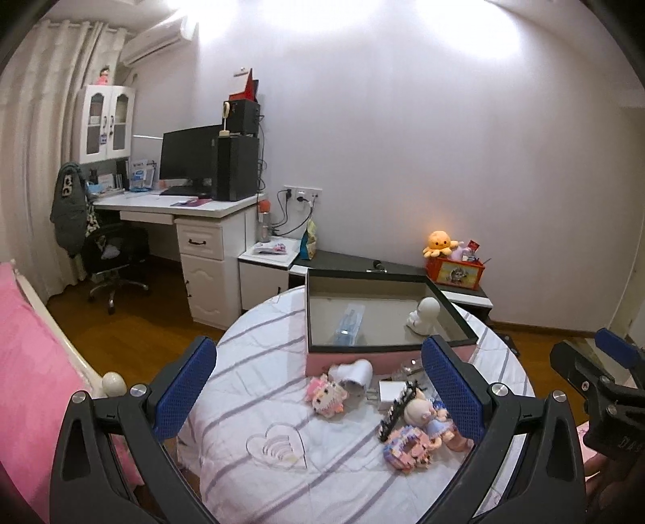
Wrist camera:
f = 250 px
point <520, 274> depth estimate:
136.9 cm
measured depth of point <356, 468>:
20.1 cm
depth at point <433, 346>:
9.5 cm
point <189, 296> z-depth:
134.0 cm
depth to point <439, 152>:
123.7 cm
depth at point <155, 207>:
114.6 cm
point <521, 191> camera depth:
116.8 cm
